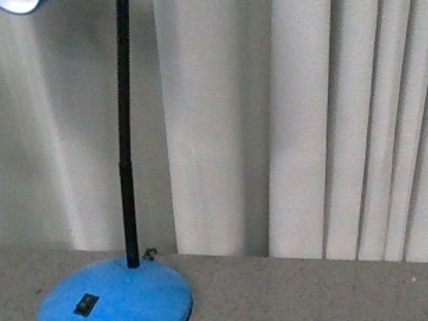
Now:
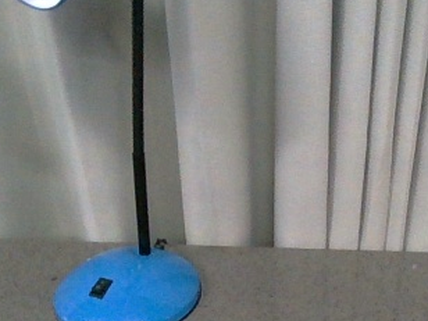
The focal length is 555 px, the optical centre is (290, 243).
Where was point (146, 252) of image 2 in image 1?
[134, 264]
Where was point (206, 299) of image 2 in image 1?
[197, 314]
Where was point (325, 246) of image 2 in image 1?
[322, 256]
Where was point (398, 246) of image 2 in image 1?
[397, 257]
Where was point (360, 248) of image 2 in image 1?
[358, 258]
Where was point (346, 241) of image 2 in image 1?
[344, 250]
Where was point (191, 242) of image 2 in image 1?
[182, 251]
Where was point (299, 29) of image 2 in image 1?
[295, 32]
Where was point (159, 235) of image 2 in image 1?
[148, 244]
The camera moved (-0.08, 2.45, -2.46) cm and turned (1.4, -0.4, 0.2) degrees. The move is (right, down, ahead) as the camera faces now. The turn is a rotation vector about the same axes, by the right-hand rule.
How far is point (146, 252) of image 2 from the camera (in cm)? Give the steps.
Same point in image 1: (134, 264)
Lens distortion: small
Without the rotation = (134, 264) rotated by (-1.4, 0.4, -0.2) degrees = (138, 278)
Disparity in y = 278 - 252 = 26 px
Pixels from centre = 278 - 243 = 35 px
Depth = (focal length · move down - pixels from centre · move ahead) / disparity = (555 · 2.45 - 35 · (-2.46)) / 26 = (1359.75 - (-86.1)) / 26 = 1445.85 / 26 = 55.6 cm
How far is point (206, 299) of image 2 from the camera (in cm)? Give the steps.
Same point in image 1: (197, 314)
Lens distortion: small
Without the rotation = (197, 314) rotated by (-1.4, 0.4, -0.2) degrees = (201, 328)
Disparity in y = 328 - 299 = 29 px
Pixels from centre = 328 - 243 = 85 px
Depth = (focal length · move down - pixels from centre · move ahead) / disparity = (555 · 2.45 - 85 · (-2.46)) / 29 = (1359.75 - (-209.1)) / 29 = 1568.85 / 29 = 54.1 cm
